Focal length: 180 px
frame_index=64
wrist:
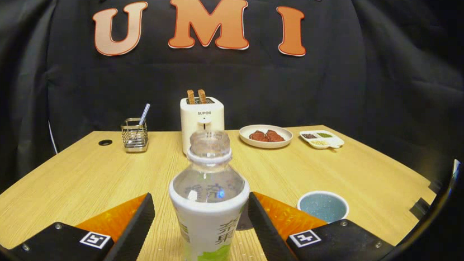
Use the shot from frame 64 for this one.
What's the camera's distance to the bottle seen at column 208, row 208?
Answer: Close to 106 millimeters.
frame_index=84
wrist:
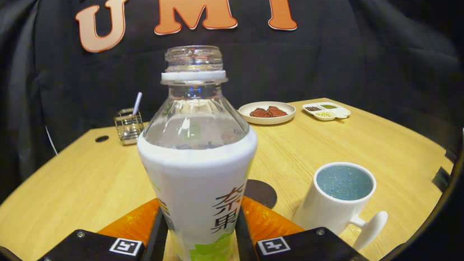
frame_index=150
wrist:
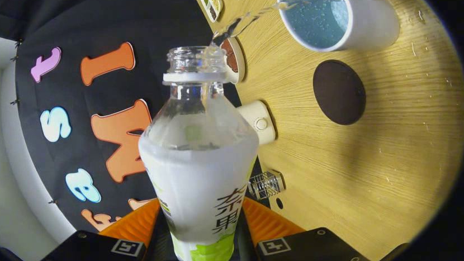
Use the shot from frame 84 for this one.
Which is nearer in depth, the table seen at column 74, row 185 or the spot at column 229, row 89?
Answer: The table seen at column 74, row 185 is closer.
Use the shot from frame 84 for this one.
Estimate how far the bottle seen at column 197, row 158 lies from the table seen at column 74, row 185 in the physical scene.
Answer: That's roughly 351 millimeters.
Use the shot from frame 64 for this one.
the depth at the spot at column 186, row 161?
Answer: 440 millimeters, roughly.
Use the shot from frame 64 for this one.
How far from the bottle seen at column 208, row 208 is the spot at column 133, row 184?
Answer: Best guess: 287 millimeters.
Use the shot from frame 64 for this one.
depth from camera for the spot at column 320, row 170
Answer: Somewhere near 421 millimeters.
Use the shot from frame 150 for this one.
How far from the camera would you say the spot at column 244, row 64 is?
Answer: Depth: 456 millimeters.
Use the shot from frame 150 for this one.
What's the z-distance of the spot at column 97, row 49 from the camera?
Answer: Depth: 595 millimeters.
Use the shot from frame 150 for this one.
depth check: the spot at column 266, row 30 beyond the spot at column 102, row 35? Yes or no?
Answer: no
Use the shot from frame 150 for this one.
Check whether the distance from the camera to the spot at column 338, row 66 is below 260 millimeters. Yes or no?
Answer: yes
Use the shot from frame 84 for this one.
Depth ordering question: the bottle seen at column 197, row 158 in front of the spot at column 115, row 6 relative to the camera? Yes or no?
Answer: yes
